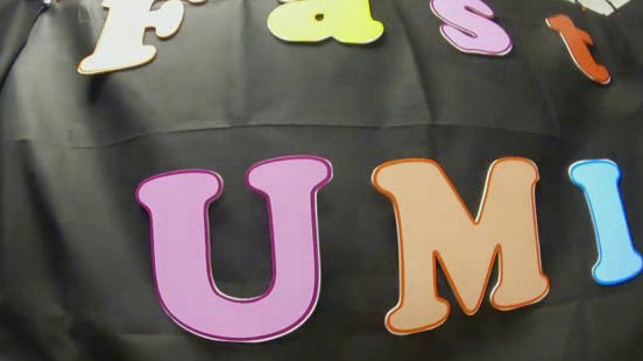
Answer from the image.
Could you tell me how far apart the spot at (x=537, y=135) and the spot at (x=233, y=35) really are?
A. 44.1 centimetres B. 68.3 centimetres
B
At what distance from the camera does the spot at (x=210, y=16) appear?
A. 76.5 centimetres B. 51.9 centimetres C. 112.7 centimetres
A
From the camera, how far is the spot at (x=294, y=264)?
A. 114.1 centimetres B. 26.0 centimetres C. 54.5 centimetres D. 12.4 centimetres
C
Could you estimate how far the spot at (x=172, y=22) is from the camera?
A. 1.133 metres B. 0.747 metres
B
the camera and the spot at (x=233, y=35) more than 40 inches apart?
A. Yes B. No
B
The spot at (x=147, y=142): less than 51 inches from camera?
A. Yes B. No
A
